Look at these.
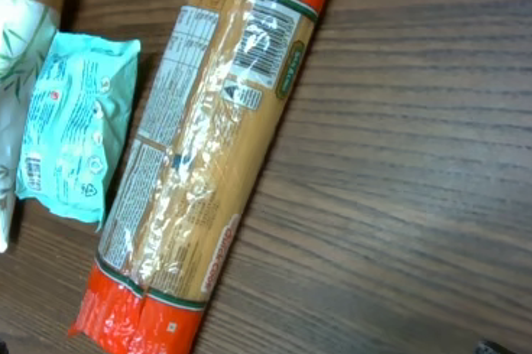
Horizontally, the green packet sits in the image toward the left.
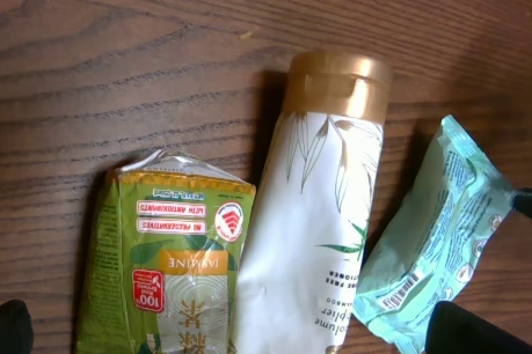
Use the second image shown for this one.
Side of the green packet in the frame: right.
